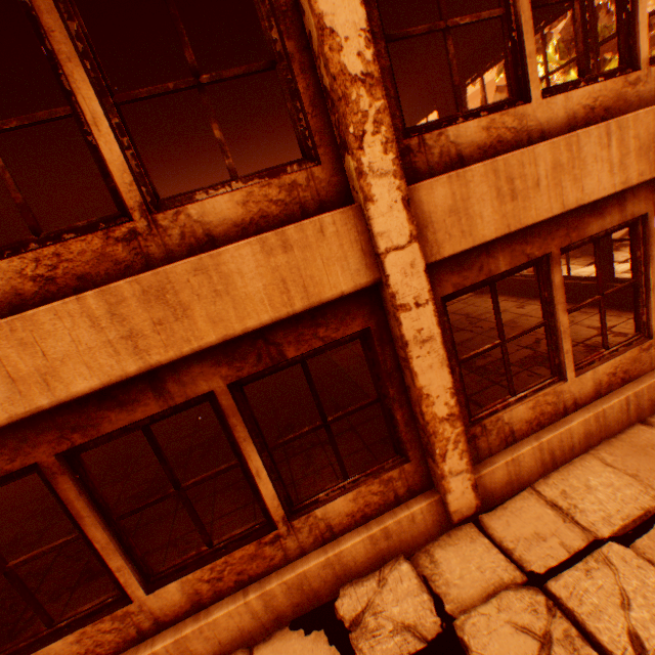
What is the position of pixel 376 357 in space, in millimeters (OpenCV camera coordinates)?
(476, 296, 3207)

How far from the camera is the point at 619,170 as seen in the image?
3.32 m

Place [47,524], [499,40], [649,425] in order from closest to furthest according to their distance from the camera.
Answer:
[649,425], [47,524], [499,40]

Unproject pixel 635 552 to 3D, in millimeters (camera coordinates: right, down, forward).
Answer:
(2608, 1905, 2777)

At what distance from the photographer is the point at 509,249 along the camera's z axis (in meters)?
3.30

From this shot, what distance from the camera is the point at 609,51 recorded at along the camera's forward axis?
25703 mm

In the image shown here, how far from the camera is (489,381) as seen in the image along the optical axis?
16.8ft

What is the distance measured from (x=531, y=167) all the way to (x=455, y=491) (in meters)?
3.30

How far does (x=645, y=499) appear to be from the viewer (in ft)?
10.3

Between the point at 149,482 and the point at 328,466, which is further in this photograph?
the point at 149,482

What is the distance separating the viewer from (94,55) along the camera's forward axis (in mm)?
2213

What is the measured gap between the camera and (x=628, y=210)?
363 cm

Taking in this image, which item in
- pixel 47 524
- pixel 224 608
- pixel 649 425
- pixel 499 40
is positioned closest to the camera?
pixel 224 608

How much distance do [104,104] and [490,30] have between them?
728 cm

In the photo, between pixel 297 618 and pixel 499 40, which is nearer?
pixel 297 618

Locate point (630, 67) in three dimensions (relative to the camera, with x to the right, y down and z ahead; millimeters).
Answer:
(3098, -2659, 3344)

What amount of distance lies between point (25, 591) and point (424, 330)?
4.08 meters

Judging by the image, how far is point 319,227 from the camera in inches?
104

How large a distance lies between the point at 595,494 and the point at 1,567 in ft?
17.8

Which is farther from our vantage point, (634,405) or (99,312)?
(634,405)

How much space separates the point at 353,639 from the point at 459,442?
1.96m

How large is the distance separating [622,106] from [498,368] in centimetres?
357

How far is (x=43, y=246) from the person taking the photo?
7.50 ft
